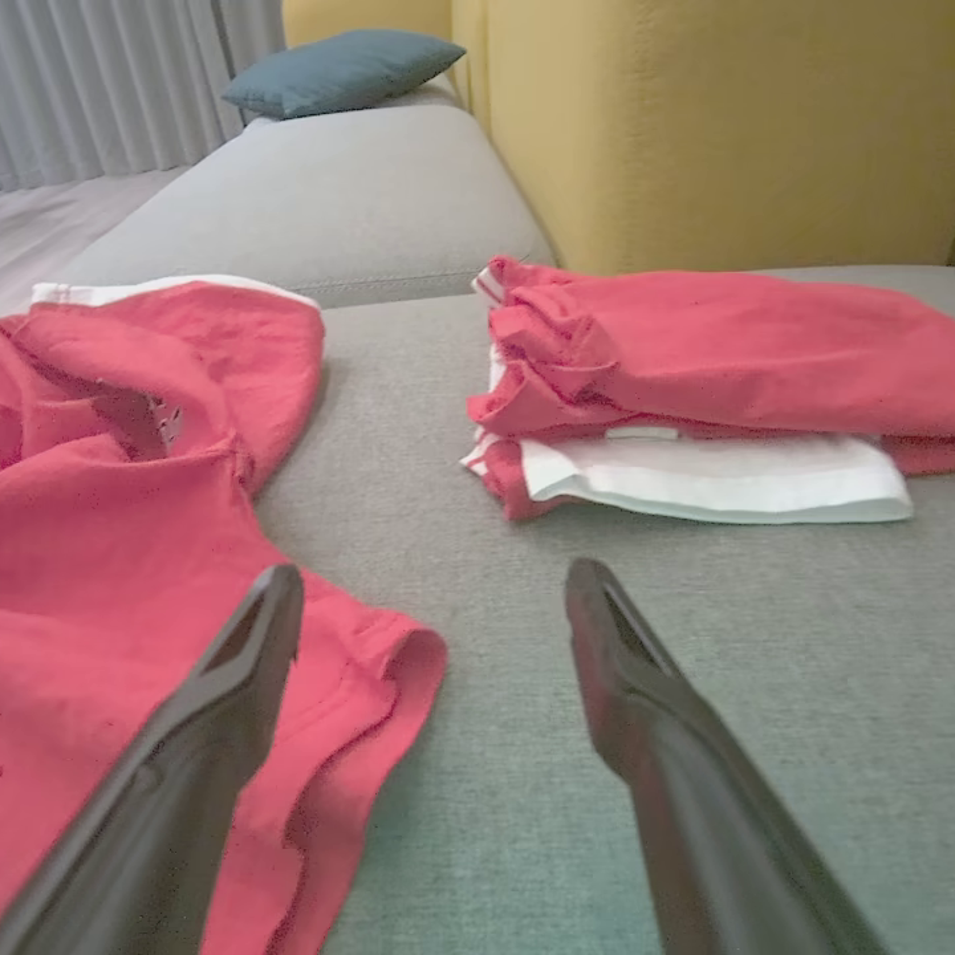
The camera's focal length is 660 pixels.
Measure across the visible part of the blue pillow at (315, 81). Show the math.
Actual span ≈ 54.0 cm
Endpoints: (235, 105), (447, 42)
Span in pixels = √((447 − 235)² + (105 − 42)²) = 221 px
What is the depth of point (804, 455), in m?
0.229
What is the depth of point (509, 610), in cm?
20.4
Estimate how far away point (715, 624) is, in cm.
19.4
